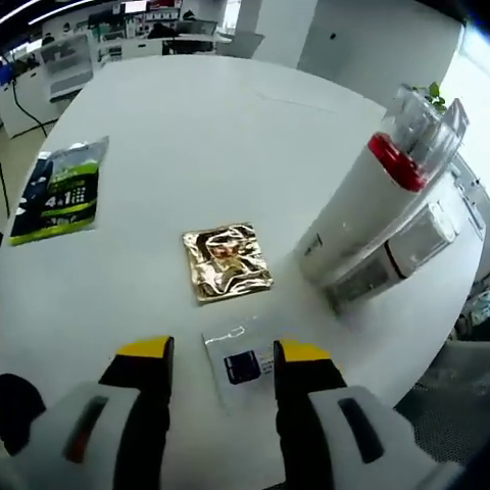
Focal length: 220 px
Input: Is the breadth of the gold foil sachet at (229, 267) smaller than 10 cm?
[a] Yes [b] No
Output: [a] Yes
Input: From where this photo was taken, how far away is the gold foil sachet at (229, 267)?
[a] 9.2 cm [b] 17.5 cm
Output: [b] 17.5 cm
